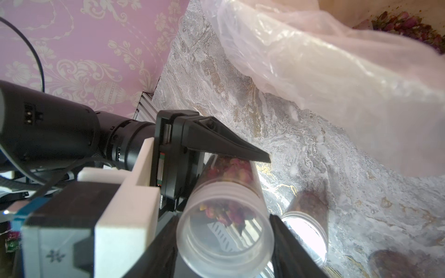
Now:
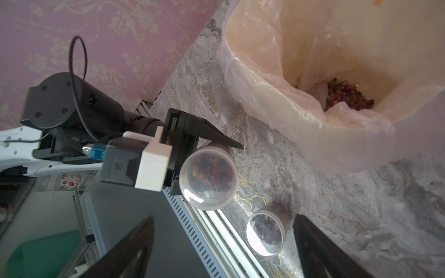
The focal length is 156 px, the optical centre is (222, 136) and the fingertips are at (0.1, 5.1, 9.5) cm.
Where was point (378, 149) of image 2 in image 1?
out of view
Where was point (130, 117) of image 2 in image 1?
[112, 124]
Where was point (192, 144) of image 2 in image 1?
[197, 155]
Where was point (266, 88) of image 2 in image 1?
[295, 42]
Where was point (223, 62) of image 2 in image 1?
[213, 16]
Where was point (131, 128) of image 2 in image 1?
[113, 140]
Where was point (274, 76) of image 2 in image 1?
[307, 13]
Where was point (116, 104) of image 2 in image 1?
[83, 110]
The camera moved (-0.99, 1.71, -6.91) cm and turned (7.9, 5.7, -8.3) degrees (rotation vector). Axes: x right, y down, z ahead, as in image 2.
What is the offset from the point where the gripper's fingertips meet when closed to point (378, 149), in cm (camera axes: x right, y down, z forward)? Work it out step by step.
Match in image 1: out of view, so can't triangulate
Depth ~ 12.9 cm
Right of the camera = (x - centre x) * depth / focal length = (378 - 222) * 12.9 / 156 = 12.9 cm
Down from the camera = (y - centre y) * depth / focal length = (149 - 136) * 12.9 / 156 = 1.1 cm
From the fingertips = (right, down, depth) - fingertips = (12.9, 1.1, 12.9) - (0.1, 5.1, 9.5) = (12.8, -4.0, 3.4) cm
Between the fingers? no
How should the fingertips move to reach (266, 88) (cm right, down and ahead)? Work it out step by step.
Match in image 1: (295, 42)
Lens distortion: small
Corrected for the turn = (295, 42) rotated by (-7.9, -5.7, 8.3) degrees = (283, 81)
Parallax in x = 283 - 266 = 17 px
Pixels from centre = 283 - 222 = 61 px
Depth = (focal length * move right - pixels from centre * move ahead) / parallax = (156 * (-0.99) - 61 * (-6.91)) / 17 = (-154.44 - (-421.51)) / 17 = 267.07 / 17 = 15.7 cm
Right of the camera ~ 4.4 cm
Down from the camera ~ -4.5 cm
From the fingertips = (right, down, depth) - fingertips = (4.4, -4.5, 15.7) - (0.1, 5.1, 9.5) = (4.3, -9.6, 6.2) cm
Between the fingers? no
